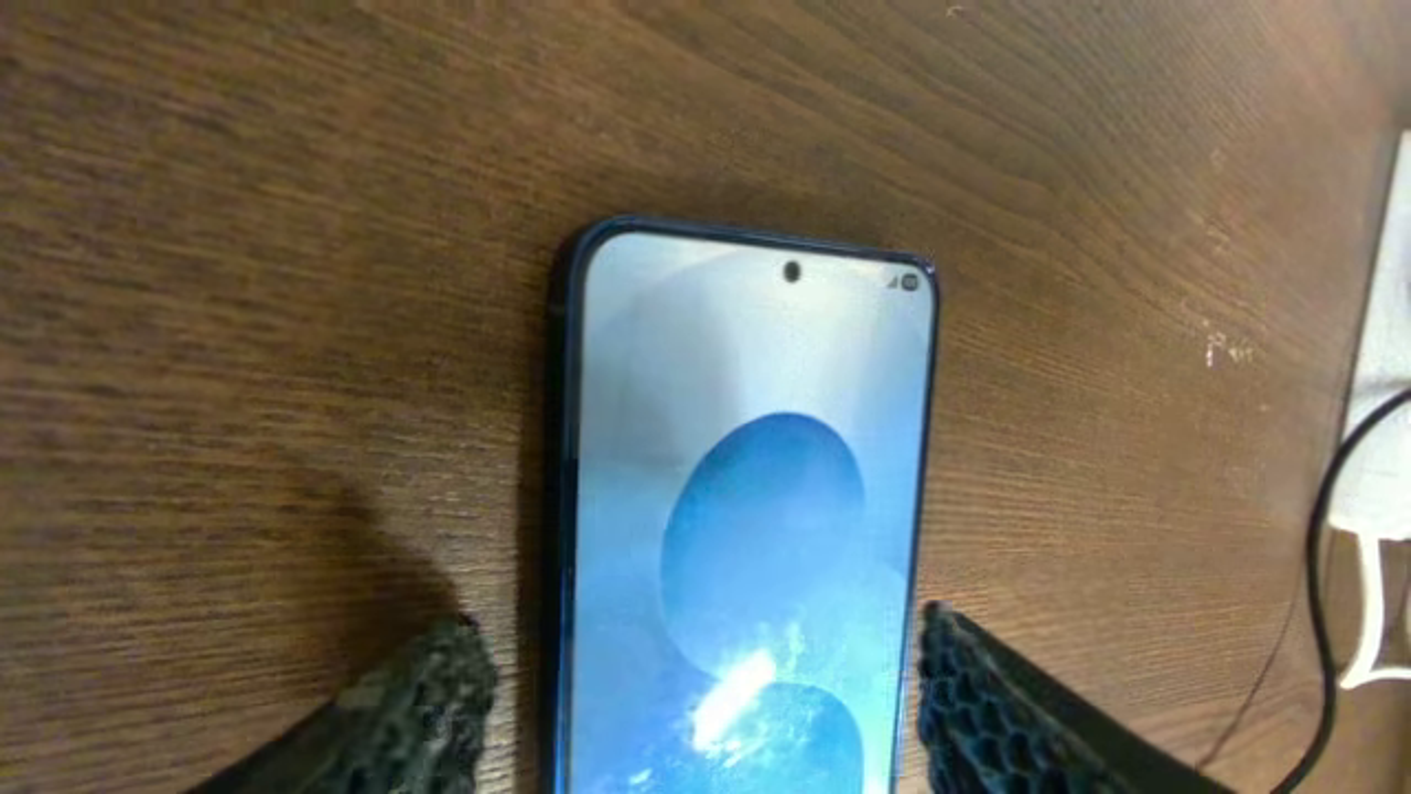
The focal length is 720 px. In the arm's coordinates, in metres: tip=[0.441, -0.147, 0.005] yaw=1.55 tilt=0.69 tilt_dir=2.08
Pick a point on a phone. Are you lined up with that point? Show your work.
Phone: pixel (739, 508)
Spot straight below the gripper: (649, 616)
Offset right in the image ≈ 0.017 m
Offset up in the image ≈ 0.014 m
Image right, in the arm's axes = (cos(yaw), sin(yaw)) = (cos(1.55), sin(1.55)) = (0.021, 1.000)
Image up, in the arm's axes = (-sin(yaw), cos(yaw)) = (-1.000, 0.021)
Move = offset right · image right + offset up · image up = 0.017 · (0.021, 1.000) + 0.014 · (-1.000, 0.021) = (-0.014, 0.017) m
Goal = tip + move = (0.441, -0.147) + (-0.014, 0.017) = (0.427, -0.130) m
Length of the move = √((-0.014)² + 0.017²) = 0.022 m
Lined up (within 0.02 m)? 0.022 ≥ 0.02, so no
